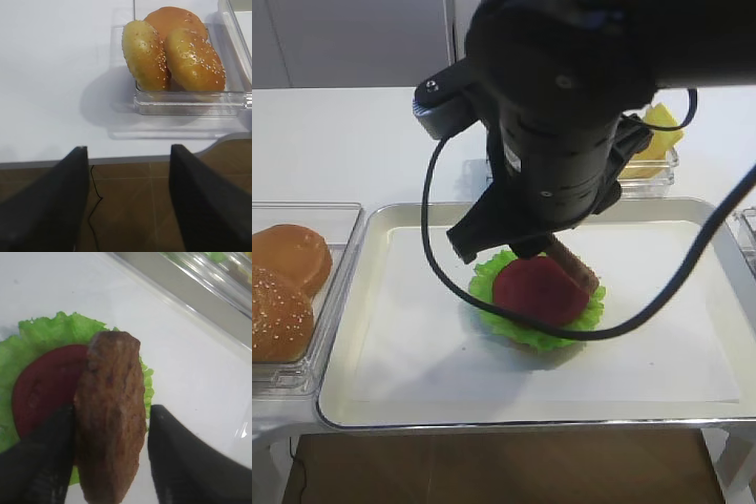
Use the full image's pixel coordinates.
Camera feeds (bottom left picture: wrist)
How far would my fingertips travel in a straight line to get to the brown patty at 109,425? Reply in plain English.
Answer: I estimate 1.2 cm.
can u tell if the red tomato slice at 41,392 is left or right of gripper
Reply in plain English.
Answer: Left.
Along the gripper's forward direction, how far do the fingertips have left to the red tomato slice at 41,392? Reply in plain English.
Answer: Something like 5.6 cm.
